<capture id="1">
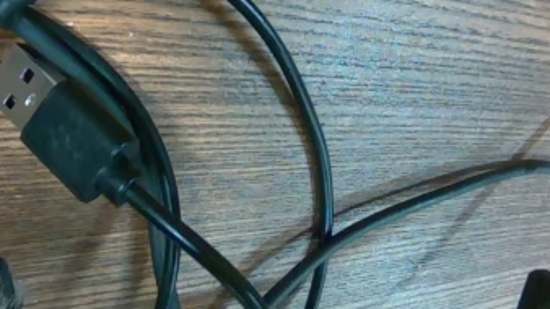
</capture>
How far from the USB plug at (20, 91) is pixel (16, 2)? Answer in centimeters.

About 1.7 centimeters.

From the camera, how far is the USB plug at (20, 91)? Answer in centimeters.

Approximately 9.7 centimeters.

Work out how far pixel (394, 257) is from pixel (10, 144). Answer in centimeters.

It comes to 12.0 centimeters.

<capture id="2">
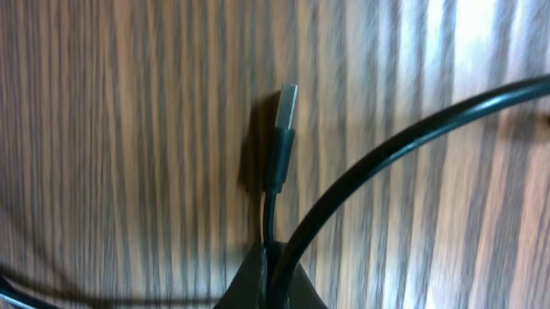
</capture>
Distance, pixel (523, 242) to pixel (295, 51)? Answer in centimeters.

Best guess: 10.7 centimeters.

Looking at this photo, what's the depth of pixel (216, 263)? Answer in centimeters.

That's 9.7 centimeters.

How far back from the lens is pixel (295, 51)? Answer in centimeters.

Somewhere near 8.8 centimeters.

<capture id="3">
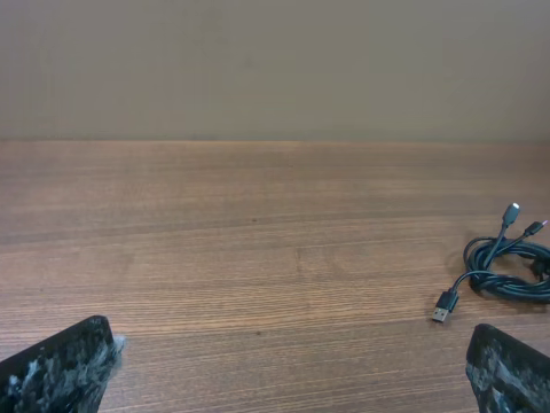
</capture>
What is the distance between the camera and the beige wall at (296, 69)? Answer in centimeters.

Roughly 58.3 centimeters from the viewpoint.

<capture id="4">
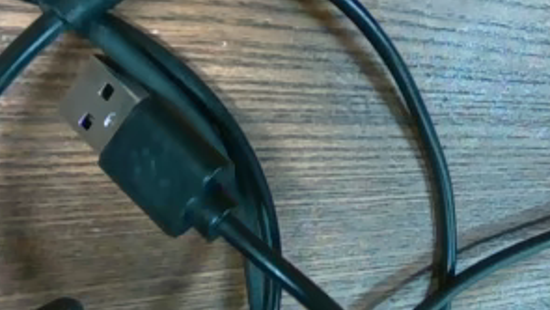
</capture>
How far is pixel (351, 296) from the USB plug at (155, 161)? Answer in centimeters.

~6.5 centimeters

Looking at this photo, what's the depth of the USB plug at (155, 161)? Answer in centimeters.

About 9.8 centimeters.

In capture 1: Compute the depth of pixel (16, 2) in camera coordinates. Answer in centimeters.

Roughly 9.0 centimeters.

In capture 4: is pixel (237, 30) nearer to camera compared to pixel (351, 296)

Yes.

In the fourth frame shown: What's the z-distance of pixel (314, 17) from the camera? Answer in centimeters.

Close to 11.7 centimeters.

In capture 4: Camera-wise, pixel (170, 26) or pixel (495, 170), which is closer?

Closer: pixel (170, 26)

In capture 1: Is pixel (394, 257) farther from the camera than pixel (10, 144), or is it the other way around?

Pixel (394, 257), I'd say.

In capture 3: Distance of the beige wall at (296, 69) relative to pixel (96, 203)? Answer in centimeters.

Estimated: 35.0 centimeters.

